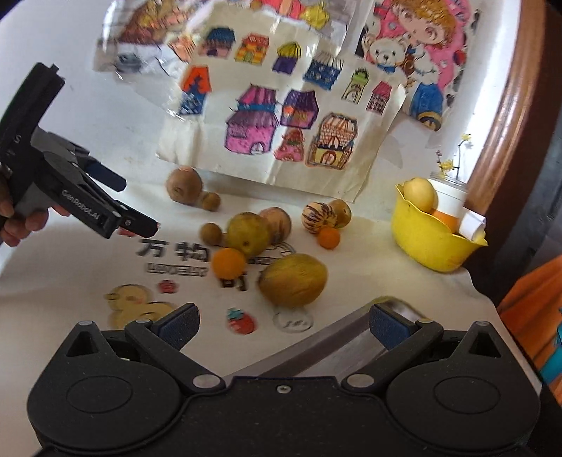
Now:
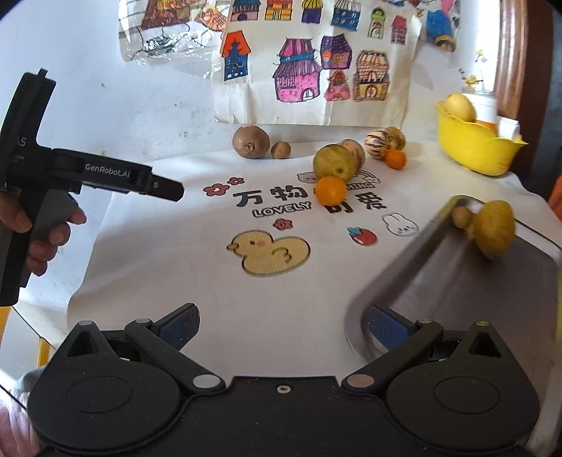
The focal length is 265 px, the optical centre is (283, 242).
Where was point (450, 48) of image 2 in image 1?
[434, 126]
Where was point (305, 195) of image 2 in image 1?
[206, 259]
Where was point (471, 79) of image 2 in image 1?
[447, 164]
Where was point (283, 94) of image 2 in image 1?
[232, 142]
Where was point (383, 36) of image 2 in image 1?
[359, 101]
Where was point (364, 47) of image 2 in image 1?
[333, 109]
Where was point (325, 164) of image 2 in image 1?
[233, 234]
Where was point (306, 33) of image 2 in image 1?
[273, 83]
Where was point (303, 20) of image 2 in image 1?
[274, 68]
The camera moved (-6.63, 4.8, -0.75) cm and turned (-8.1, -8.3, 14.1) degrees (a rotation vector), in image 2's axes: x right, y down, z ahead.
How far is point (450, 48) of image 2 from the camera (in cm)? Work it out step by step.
Match in image 1: (434, 126)
Lens distortion: too large to triangulate
Depth by eye ≈ 36.3 cm
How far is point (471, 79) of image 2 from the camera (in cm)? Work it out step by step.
Match in image 1: (447, 164)
Lens distortion: too large to triangulate
Depth by eye ≈ 36.9 cm
